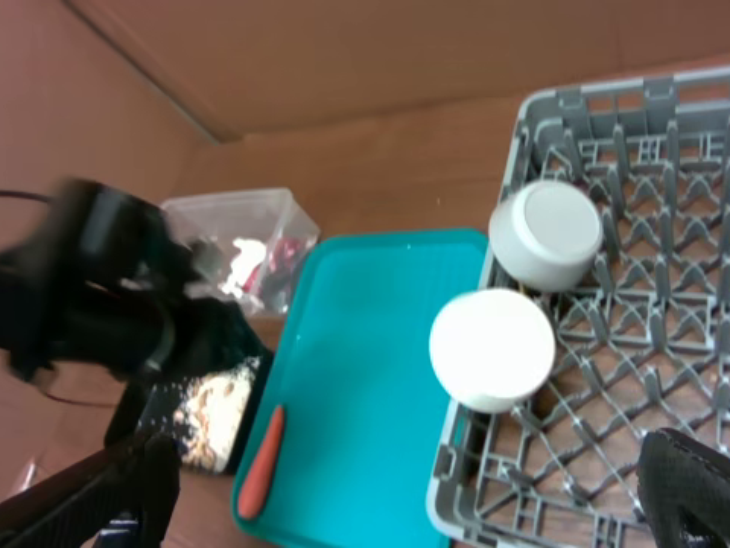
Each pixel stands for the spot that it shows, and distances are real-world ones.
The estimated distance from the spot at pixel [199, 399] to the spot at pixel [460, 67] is 62.5 centimeters.
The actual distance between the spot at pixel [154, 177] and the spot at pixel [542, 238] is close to 84.8 centimeters.
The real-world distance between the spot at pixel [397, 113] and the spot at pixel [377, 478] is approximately 57.6 centimeters.
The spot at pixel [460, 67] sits 73.3 centimeters from the camera.
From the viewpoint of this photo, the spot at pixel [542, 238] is 46.1 centimeters away.
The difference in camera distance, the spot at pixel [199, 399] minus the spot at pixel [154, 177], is -30.0 centimeters.
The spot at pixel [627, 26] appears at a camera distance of 58.8 centimeters.
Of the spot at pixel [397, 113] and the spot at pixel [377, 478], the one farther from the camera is the spot at pixel [397, 113].
